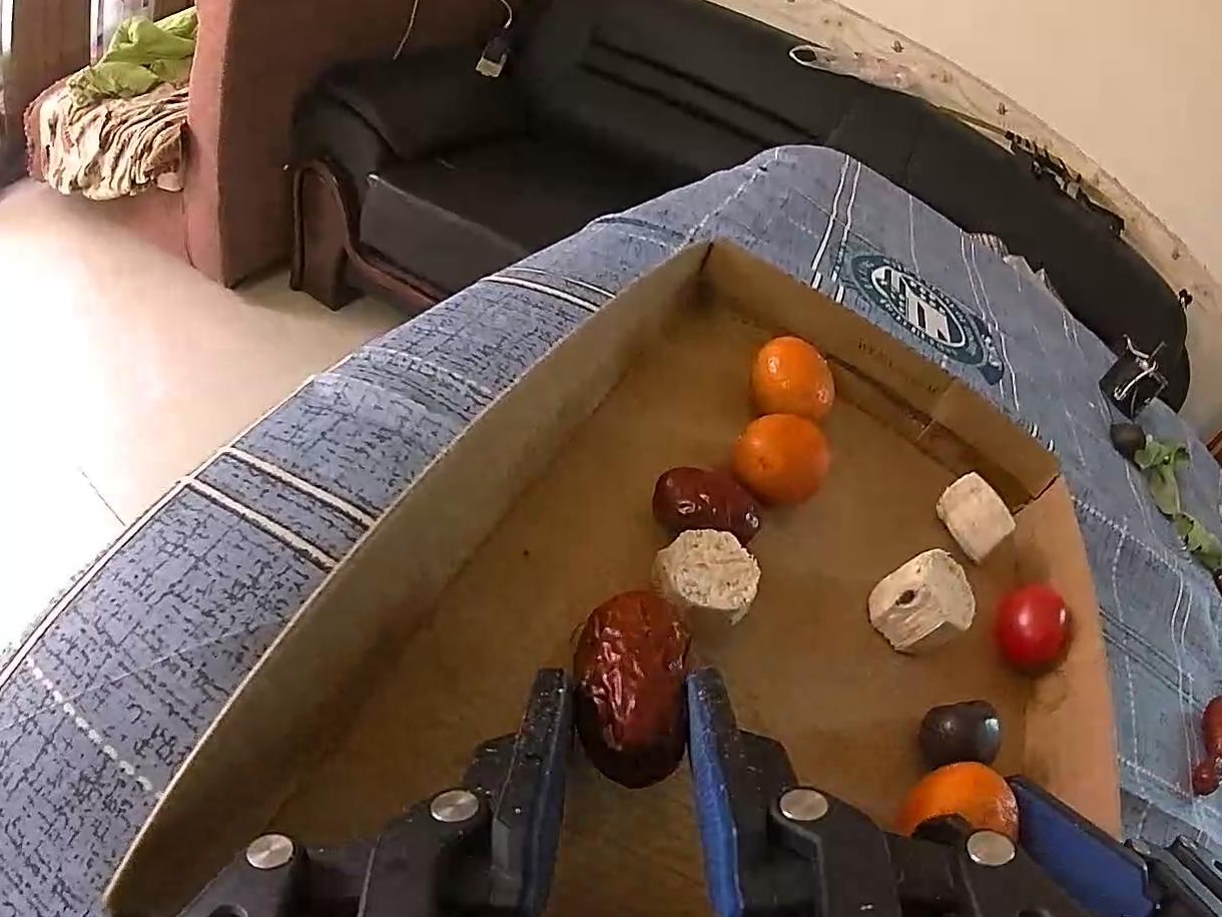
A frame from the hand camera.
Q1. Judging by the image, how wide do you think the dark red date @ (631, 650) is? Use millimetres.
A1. ~20mm.

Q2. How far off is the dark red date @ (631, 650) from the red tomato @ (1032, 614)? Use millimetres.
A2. ~161mm.

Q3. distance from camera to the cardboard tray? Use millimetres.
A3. ~150mm.

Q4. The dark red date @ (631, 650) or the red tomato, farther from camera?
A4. The red tomato.

